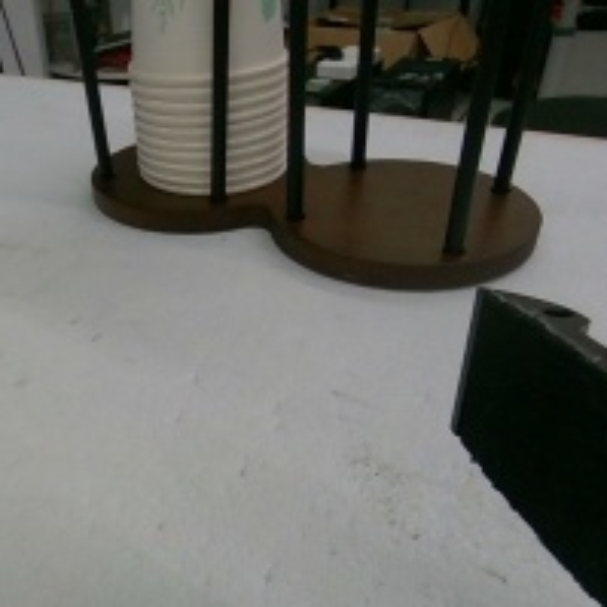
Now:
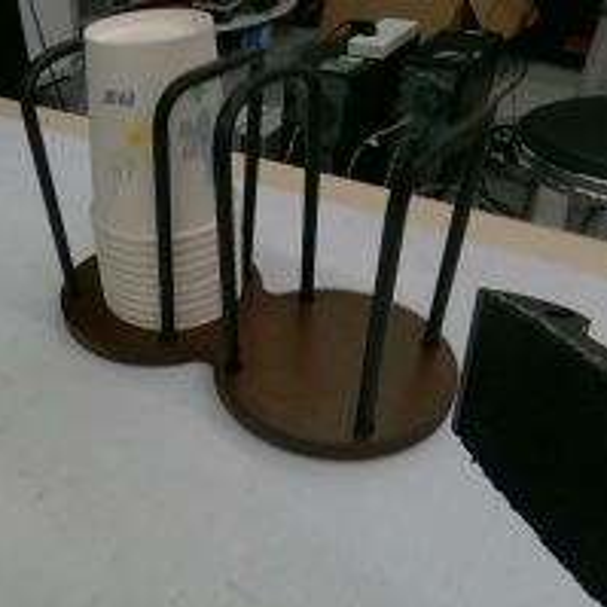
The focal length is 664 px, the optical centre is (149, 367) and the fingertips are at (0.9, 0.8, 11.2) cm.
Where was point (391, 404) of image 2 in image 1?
[475, 235]
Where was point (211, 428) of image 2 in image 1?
[279, 274]
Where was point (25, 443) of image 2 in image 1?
[71, 297]
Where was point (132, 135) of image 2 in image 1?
out of view
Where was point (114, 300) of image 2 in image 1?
[154, 167]
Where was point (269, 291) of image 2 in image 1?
[318, 164]
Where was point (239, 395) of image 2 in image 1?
[307, 236]
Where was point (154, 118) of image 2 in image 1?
out of view
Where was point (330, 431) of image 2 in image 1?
[416, 256]
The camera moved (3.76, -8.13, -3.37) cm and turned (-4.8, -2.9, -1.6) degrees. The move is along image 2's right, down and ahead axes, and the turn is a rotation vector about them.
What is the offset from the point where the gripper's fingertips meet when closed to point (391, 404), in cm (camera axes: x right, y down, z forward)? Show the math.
In image 1: (475, 235)
Lens distortion: small
Without the rotation = (475, 235) rotated by (4.8, 2.9, 1.6) degrees = (530, 182)
Disparity in y = 182 - 404 = -222 px
Pixels from centre = 182 - 367 = -185 px
Depth = (focal length · move down - pixels from centre · move ahead) / disparity = (664 · (-8.13) - (-185) · (-3.37)) / (-222) = (-5398.32 - 623.45) / (-222) = -6021.77 / (-222) = 27.1 cm
Right of the camera = (x - centre x) · depth / focal length = (391 - 149) · 27.1 / 664 = 9.9 cm
Down from the camera = (y - centre y) · depth / focal length = (404 - 367) · 27.1 / 664 = 1.5 cm
Offset = (right, down, depth) - fingertips = (9.9, 1.5, 27.1) - (0.9, 0.8, 11.2) = (9.0, 0.7, 15.9) cm
Between the fingers? no
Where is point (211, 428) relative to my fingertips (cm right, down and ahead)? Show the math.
In image 1: (279, 274)
Lens distortion: small
Without the rotation = (279, 274) rotated by (4.8, 2.9, 1.6) degrees = (320, 219)
Disparity in y = 219 - 428 = -209 px
Pixels from centre = 219 - 367 = -148 px
Depth = (focal length · move down - pixels from centre · move ahead) / disparity = (664 · (-8.13) - (-148) · (-3.37)) / (-209) = (-5398.32 - 498.76) / (-209) = -5897.08 / (-209) = 28.2 cm
Right of the camera = (x - centre x) · depth / focal length = (211 - 149) · 28.2 / 664 = 2.6 cm
Down from the camera = (y - centre y) · depth / focal length = (428 - 367) · 28.2 / 664 = 2.6 cm
Offset = (right, down, depth) - fingertips = (2.6, 2.6, 28.2) - (0.9, 0.8, 11.2) = (1.7, 1.8, 17.0) cm
Between the fingers? no
